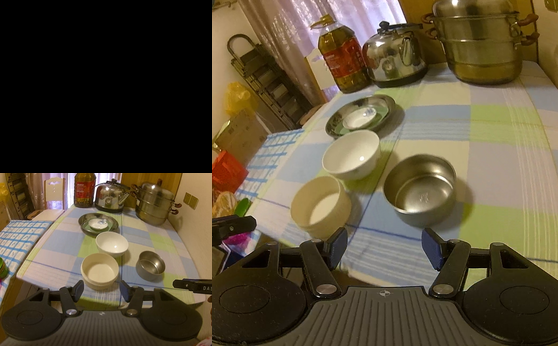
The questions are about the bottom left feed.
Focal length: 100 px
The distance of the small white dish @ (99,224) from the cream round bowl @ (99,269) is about 296 mm.
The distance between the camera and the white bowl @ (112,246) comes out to 413 mm.
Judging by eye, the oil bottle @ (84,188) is 569 mm from the camera.
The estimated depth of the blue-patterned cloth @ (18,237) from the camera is 788 mm.
